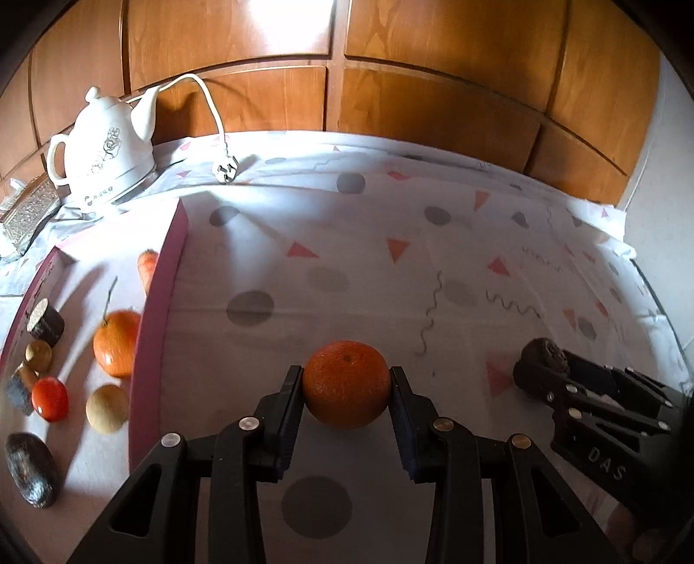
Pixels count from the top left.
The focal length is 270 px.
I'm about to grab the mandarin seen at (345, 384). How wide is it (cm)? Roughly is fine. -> ~3 cm
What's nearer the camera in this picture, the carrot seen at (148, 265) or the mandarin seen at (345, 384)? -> The mandarin
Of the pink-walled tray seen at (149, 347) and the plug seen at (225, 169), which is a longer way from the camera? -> The plug
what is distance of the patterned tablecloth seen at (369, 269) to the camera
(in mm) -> ~198 mm
